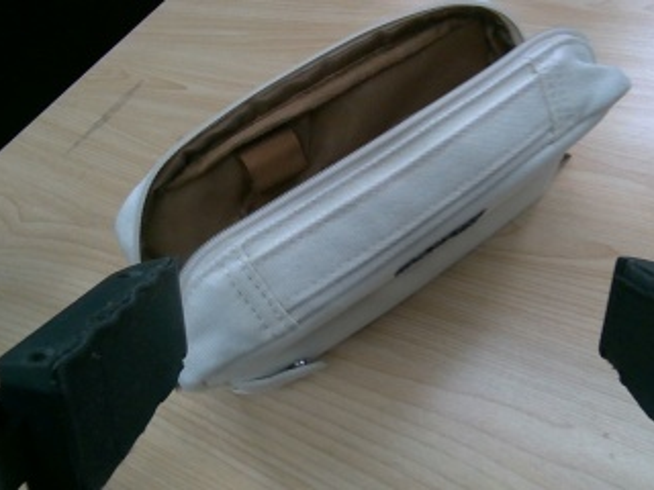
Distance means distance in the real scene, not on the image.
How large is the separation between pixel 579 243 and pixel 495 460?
0.391 ft

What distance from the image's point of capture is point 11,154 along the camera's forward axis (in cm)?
39.1

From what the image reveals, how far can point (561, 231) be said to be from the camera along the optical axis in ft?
0.765

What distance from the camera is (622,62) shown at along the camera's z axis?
0.290 m

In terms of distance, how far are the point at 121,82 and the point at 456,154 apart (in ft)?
1.215

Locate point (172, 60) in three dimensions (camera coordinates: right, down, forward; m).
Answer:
(-0.141, -0.170, 0.417)

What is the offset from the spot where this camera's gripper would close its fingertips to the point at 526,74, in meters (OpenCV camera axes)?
(0.054, -0.067, 0.040)

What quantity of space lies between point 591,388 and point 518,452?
44mm

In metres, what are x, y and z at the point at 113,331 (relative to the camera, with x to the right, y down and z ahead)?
(-0.032, 0.013, 0.068)

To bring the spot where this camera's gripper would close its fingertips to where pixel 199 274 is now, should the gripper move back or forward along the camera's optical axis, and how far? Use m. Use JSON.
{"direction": "forward", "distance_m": 0.028}

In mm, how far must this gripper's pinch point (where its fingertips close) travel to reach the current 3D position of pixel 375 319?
124

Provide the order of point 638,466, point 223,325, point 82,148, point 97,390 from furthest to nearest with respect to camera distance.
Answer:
point 82,148
point 638,466
point 223,325
point 97,390

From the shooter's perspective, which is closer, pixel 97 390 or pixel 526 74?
pixel 97 390

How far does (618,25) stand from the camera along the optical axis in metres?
0.311

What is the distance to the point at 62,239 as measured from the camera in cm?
31.9

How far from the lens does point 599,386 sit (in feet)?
0.618

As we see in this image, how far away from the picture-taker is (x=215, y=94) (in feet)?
1.219

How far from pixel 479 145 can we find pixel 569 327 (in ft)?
0.368

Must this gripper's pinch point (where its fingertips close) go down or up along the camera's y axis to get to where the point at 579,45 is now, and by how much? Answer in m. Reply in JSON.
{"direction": "up", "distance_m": 0.079}

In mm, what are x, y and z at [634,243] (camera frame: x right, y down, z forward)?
(159, 0, 219)

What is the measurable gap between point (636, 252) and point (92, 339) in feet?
0.805

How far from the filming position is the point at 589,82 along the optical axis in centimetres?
15.6

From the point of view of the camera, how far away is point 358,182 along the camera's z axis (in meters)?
0.144

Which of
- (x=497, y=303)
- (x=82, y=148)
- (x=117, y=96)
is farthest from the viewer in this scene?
(x=117, y=96)

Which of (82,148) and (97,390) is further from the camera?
(82,148)

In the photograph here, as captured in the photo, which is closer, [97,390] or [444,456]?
[97,390]
